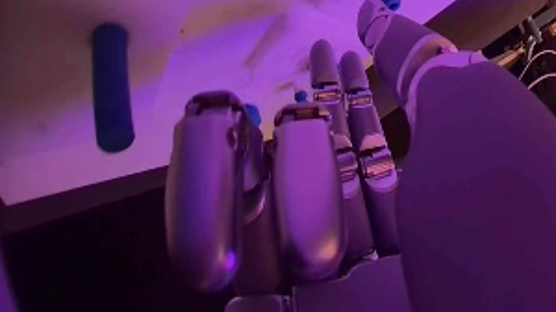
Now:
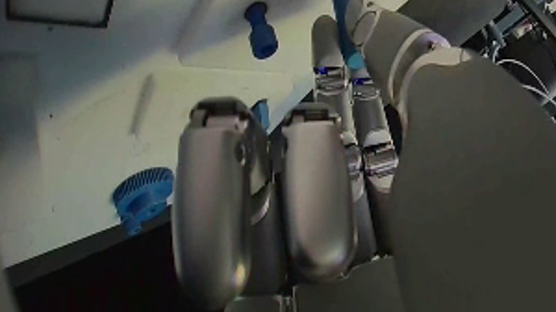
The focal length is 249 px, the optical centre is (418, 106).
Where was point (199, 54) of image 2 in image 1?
[328, 3]
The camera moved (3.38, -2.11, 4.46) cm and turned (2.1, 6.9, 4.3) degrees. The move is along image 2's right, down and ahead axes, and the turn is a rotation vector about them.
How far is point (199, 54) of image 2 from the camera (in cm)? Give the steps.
In image 1: (328, 3)
Lens distortion: too large to triangulate
Depth: about 9.8 cm
